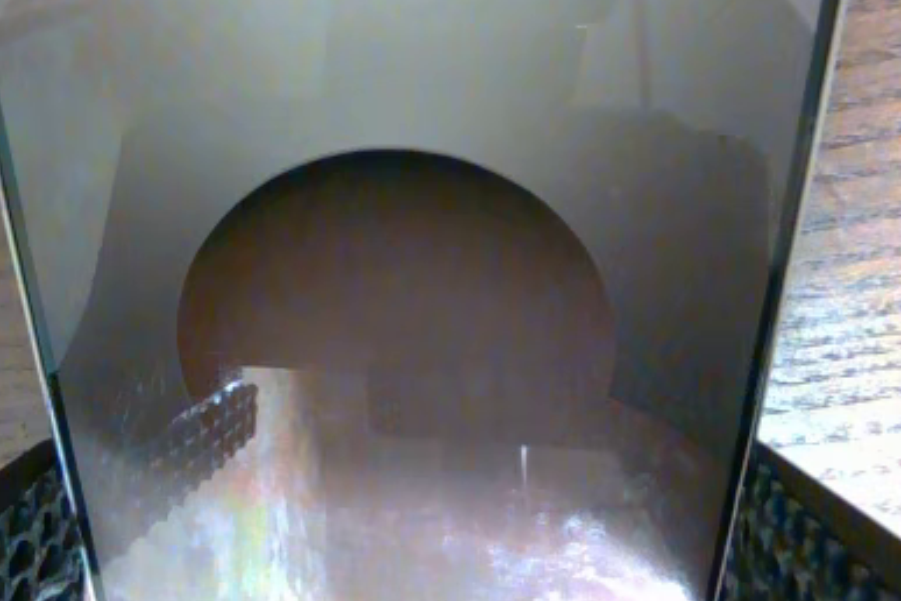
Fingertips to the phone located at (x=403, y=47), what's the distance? 55 millimeters.
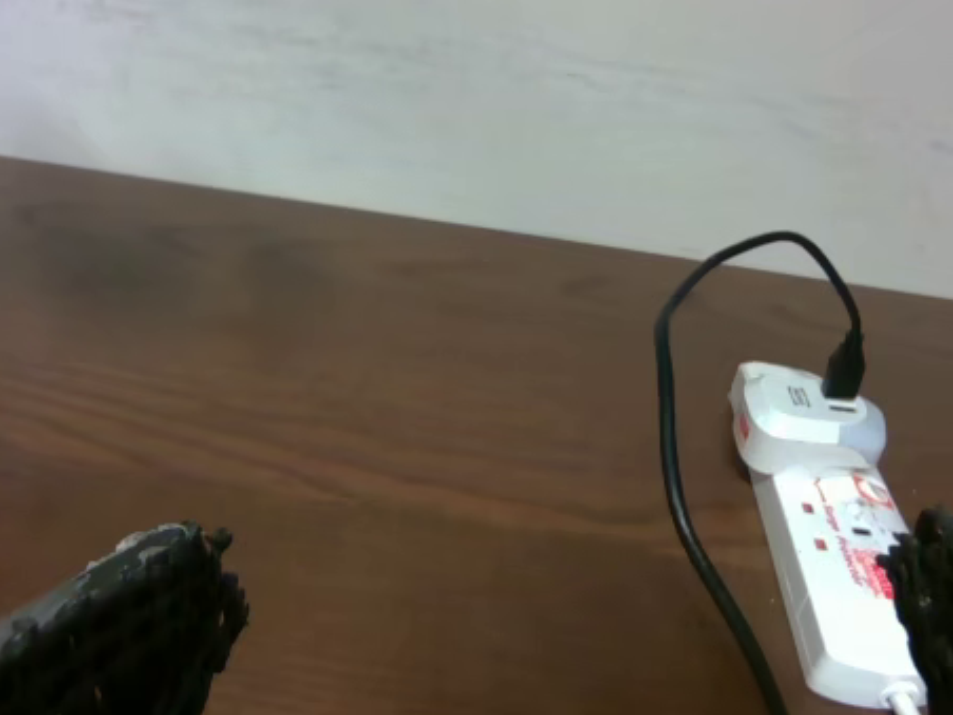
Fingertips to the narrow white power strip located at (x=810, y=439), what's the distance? 282 millimeters.
